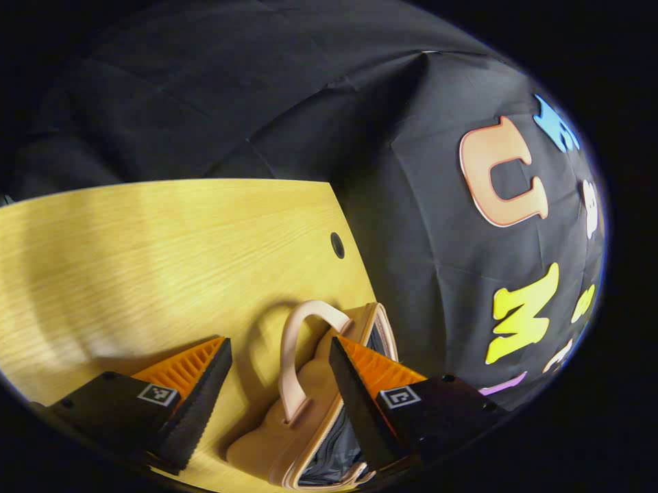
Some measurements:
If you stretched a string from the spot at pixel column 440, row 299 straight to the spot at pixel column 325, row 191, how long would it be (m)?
0.406m
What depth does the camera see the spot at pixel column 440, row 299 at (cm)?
48.8cm
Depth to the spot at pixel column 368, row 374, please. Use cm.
8.9cm
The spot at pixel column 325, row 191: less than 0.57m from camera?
yes
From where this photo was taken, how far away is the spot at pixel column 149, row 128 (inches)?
10.1in
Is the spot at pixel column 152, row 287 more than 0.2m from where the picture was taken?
no
